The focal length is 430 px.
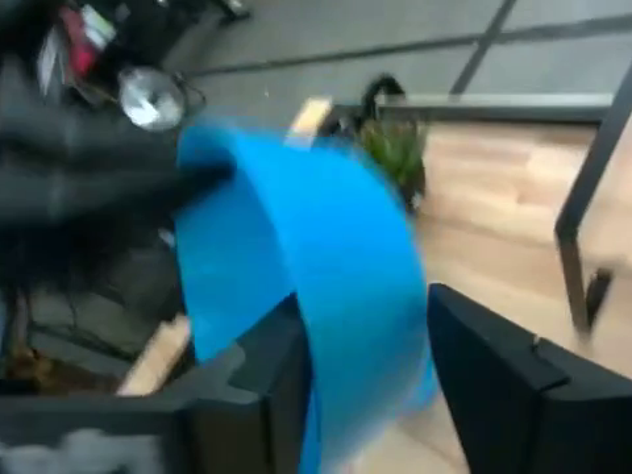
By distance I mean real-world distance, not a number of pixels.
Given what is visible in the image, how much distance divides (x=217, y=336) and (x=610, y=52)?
179.6cm

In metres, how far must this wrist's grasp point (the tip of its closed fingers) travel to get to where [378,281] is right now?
0.014

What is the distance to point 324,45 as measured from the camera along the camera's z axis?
284.5 cm

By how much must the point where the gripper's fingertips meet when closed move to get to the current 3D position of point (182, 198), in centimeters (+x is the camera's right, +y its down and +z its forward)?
(-6.4, -3.2, 4.7)

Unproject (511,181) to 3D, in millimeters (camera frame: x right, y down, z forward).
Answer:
(211, -60, 448)

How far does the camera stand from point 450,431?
0.364 m

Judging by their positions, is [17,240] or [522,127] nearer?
[17,240]

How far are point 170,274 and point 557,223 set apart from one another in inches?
17.15

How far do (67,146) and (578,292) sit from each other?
0.288 metres

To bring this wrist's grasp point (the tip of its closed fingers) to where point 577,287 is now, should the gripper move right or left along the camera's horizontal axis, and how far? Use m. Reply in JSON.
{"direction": "right", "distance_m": 0.148}

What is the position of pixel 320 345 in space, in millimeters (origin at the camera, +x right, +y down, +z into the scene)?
(1, 22, 85)

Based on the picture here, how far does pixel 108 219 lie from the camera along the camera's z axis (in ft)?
0.498

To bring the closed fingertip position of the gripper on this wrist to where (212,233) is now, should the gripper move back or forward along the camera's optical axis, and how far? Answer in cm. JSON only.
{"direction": "forward", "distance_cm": 6.7}

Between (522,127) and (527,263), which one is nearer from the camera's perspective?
(527,263)

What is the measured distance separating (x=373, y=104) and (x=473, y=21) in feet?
5.693

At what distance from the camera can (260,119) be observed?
286.2 centimetres

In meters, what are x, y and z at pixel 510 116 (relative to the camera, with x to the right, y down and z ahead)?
(0.226, -0.140, 0.481)

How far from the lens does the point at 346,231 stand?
3.84 inches

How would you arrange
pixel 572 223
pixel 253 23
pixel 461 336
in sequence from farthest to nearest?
pixel 253 23 → pixel 572 223 → pixel 461 336

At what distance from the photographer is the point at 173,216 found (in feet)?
0.539

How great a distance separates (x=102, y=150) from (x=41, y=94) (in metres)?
0.034

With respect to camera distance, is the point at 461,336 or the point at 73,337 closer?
the point at 461,336

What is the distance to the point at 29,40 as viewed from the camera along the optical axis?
7.64 inches

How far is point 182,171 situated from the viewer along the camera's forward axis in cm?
14.9

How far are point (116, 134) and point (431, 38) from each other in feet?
7.623

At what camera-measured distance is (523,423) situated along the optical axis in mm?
63

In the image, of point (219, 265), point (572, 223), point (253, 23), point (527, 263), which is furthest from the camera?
point (253, 23)
